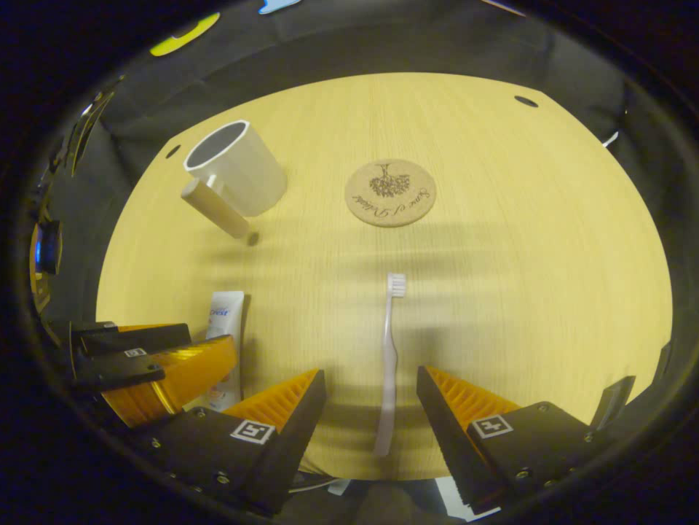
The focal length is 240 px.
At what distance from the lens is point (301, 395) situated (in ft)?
0.361

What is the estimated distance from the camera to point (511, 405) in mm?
72

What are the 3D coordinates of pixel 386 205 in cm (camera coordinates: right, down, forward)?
(3.6, -6.3, 21.9)

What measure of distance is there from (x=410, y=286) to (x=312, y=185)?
16.6 centimetres

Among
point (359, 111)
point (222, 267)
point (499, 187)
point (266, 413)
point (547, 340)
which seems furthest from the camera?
point (359, 111)

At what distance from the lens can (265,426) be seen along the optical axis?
2.69 inches

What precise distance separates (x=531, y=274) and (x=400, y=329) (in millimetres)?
136

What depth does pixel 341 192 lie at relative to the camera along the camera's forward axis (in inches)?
9.45

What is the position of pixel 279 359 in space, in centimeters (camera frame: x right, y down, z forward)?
(-6.5, 9.7, 18.8)

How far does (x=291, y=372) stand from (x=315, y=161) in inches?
10.48

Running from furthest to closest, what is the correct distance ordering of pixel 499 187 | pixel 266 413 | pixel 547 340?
pixel 499 187 → pixel 547 340 → pixel 266 413

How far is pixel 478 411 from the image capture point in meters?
0.075

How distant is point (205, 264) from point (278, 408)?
0.726ft

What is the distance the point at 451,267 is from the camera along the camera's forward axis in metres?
0.188

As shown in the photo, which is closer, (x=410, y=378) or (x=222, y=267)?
(x=410, y=378)

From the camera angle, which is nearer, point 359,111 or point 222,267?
point 222,267

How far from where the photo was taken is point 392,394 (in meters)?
0.155

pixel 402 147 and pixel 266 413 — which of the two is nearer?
pixel 266 413

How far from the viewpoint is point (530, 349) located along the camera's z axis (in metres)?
0.145

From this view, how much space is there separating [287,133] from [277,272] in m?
0.257

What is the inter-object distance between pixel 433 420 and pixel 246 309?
19.3 centimetres

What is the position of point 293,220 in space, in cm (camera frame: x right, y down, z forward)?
(-5.9, -5.0, 23.8)

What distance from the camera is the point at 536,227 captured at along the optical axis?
0.181 m
